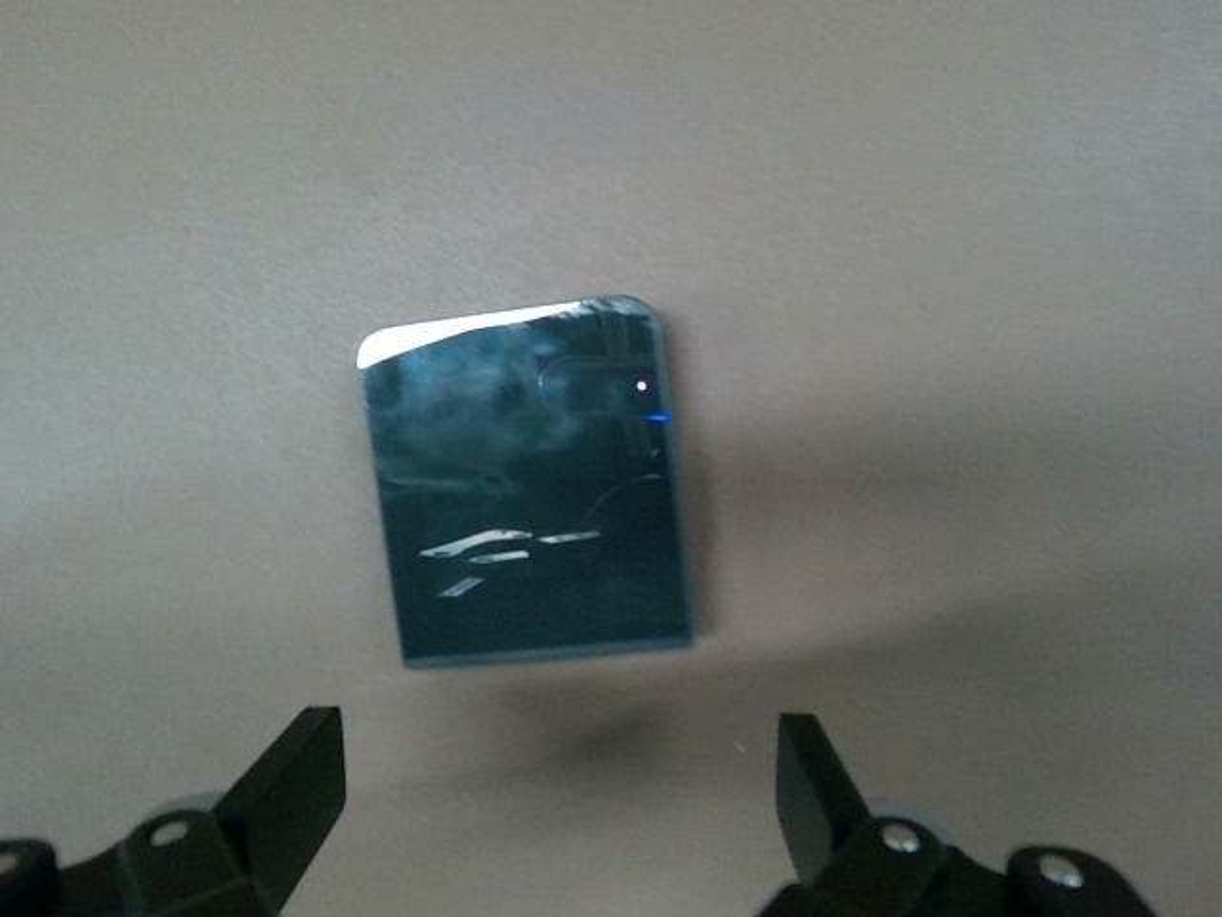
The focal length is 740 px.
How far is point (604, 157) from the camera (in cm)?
18.6
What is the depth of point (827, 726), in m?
0.19
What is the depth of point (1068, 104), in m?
0.17
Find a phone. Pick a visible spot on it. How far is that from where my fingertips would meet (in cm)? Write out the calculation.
Where the fingertips would meet: pixel (567, 730), depth ~ 16.4 cm
Phone: pixel (520, 421), depth ~ 18.5 cm
Forward = object depth - fingertip depth = 18.5 - 16.4 = 2.1 cm
Right of the fingertips ~ -1.3 cm
Down from the fingertips ~ -7.0 cm
Straight-line distance = sqrt(forward**2 + right**2 + down**2) = sqrt(2.1**2 + (-1.3)**2 + (-7.0)**2) = 7.4 cm
